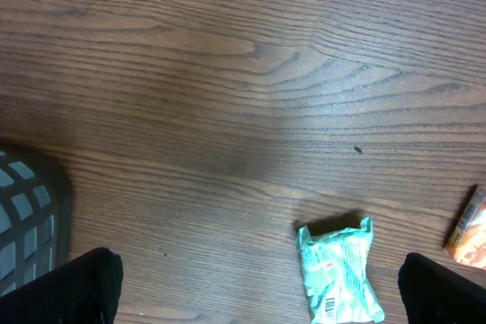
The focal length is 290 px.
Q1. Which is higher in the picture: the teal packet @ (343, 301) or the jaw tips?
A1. the jaw tips

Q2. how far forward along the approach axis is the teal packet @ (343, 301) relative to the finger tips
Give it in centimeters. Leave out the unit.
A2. 12.5

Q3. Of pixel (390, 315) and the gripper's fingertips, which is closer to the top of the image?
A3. the gripper's fingertips

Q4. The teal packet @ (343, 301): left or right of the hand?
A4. right

